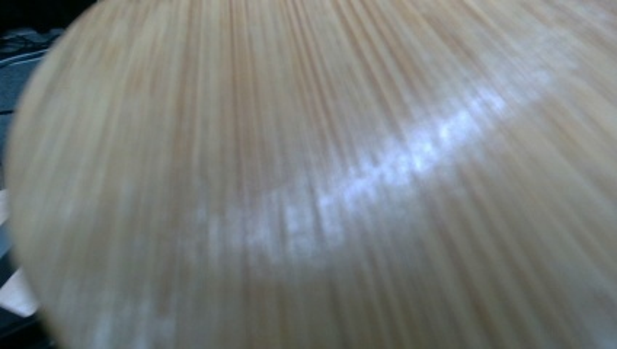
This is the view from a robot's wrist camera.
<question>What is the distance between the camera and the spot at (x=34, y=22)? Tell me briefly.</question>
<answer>I'd estimate 1.50 m.</answer>
